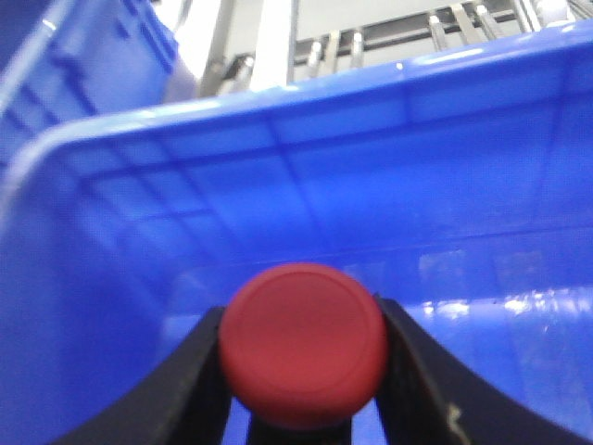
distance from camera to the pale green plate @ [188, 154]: Not in the image.
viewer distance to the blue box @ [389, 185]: 266 millimeters.
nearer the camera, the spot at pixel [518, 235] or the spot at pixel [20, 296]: The spot at pixel [20, 296].
